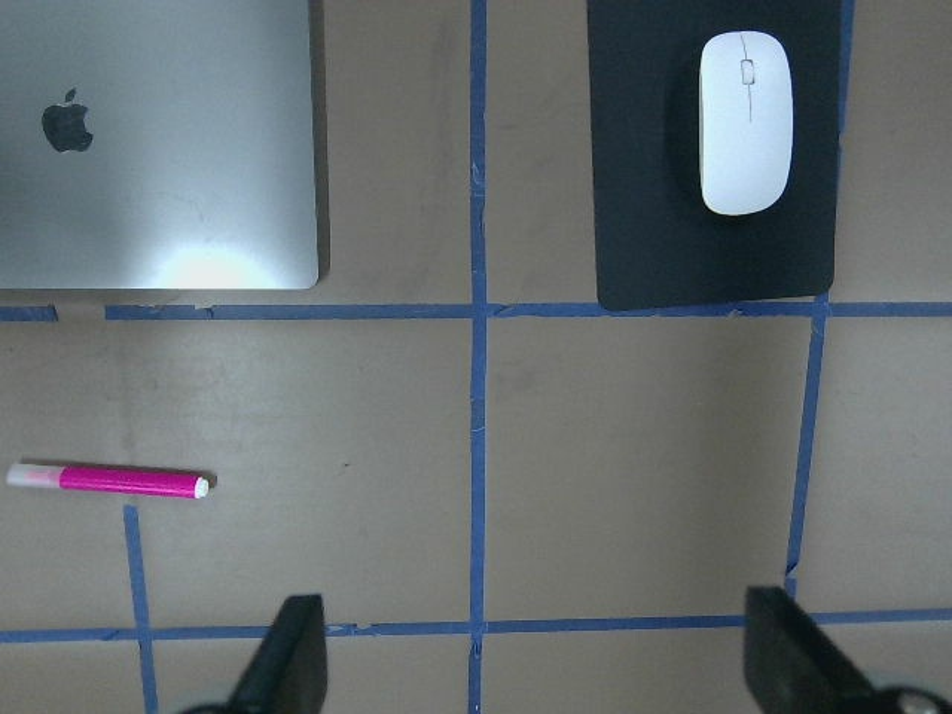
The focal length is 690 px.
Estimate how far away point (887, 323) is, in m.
0.487
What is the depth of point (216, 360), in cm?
47.2
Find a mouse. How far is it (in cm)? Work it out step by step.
Position in the image: (745, 103)
Edges: (699, 122), (792, 122)
Size in the image = 792 - 699 = 93 px
Physical size: about 5.8 cm
Distance from the camera = focal length * physical size / size in the image = 690 * 5.8 / 93 = 43.0 cm
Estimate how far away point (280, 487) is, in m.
0.492
